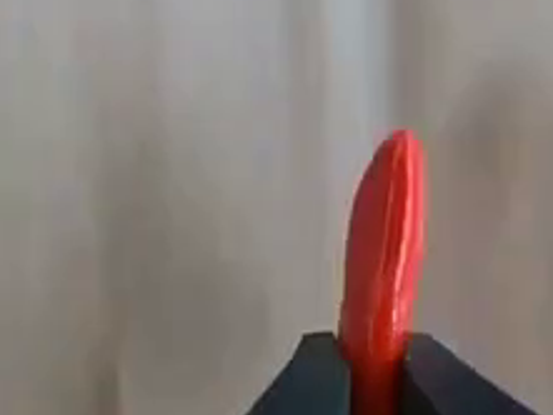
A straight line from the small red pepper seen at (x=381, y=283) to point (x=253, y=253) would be 28mm long.
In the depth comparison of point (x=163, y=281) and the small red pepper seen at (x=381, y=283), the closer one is the small red pepper seen at (x=381, y=283).
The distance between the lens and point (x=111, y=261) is 126mm.
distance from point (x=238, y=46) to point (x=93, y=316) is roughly 47mm
